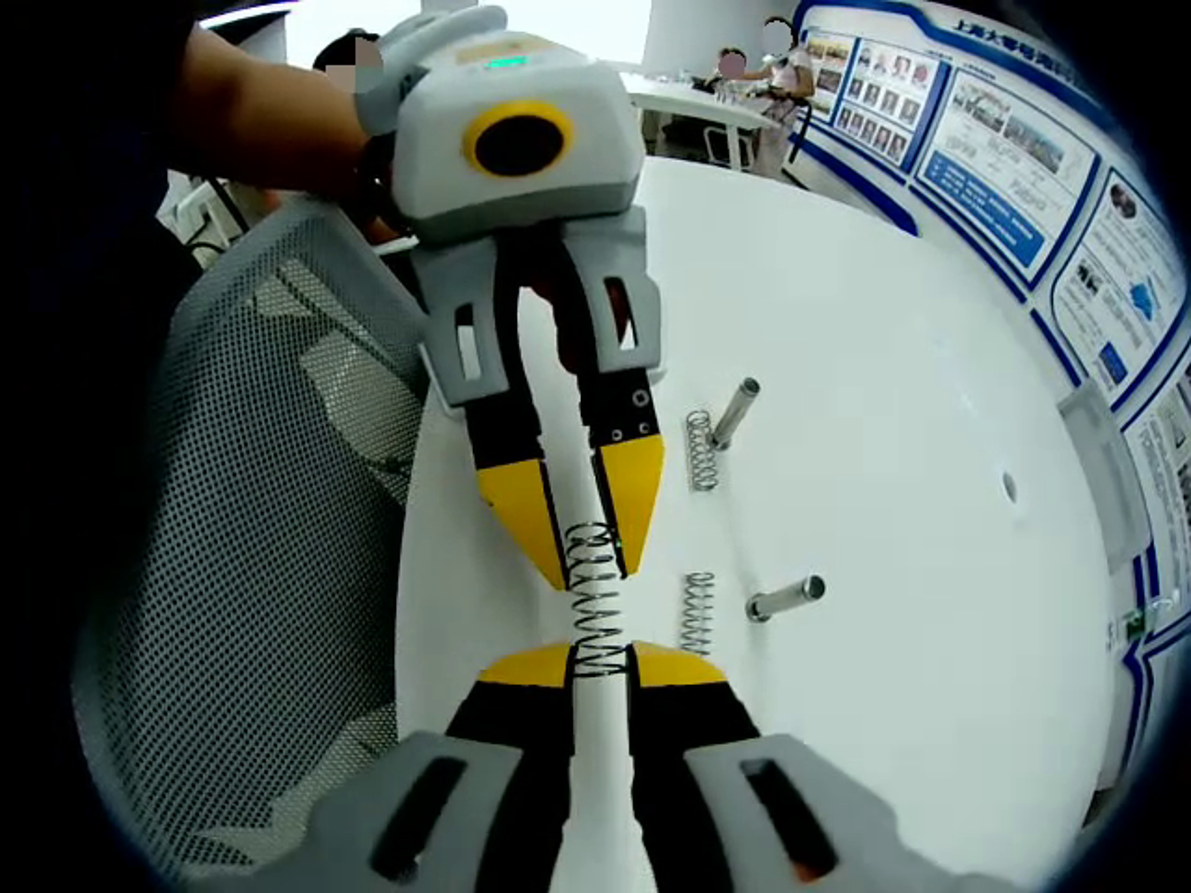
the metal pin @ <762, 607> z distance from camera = 18.5 centimetres
